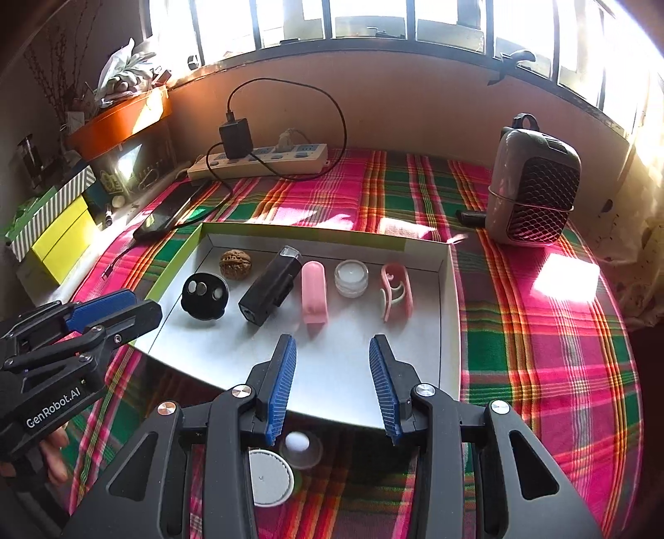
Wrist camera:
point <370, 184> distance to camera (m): 0.337
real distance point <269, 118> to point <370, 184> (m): 0.268
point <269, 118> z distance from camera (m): 0.422
